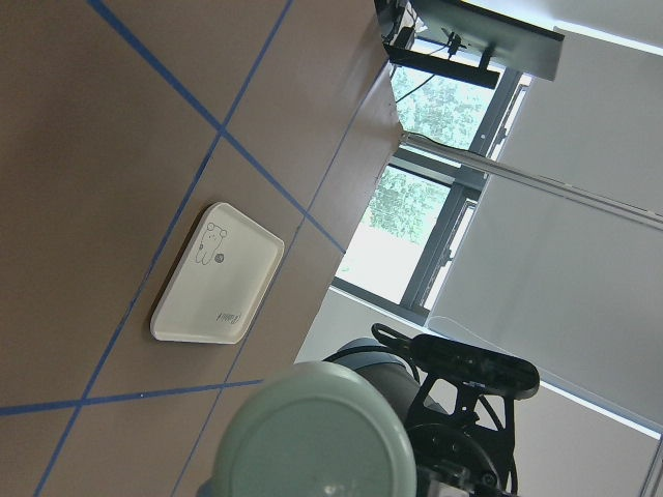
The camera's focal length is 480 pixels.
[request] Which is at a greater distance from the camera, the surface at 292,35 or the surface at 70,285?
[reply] the surface at 292,35
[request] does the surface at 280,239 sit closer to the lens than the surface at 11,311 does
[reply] no
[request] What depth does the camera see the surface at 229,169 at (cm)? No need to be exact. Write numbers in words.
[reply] seventy-one centimetres
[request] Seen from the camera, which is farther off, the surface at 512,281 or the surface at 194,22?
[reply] the surface at 512,281
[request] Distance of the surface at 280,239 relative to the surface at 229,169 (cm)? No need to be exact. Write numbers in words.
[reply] twenty-six centimetres
